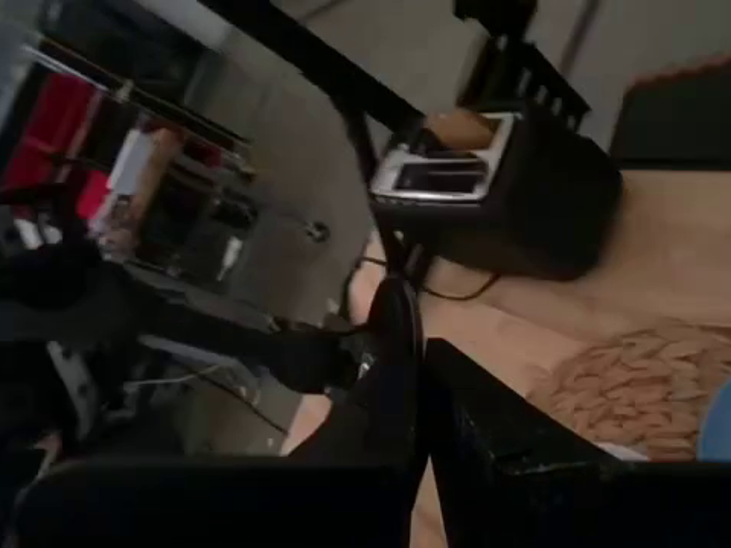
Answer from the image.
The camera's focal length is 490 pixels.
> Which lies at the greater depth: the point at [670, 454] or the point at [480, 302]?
the point at [480, 302]
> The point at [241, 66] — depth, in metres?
5.436 m
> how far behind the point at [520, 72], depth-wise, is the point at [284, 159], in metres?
3.108 m
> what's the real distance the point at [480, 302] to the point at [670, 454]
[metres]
0.293 m
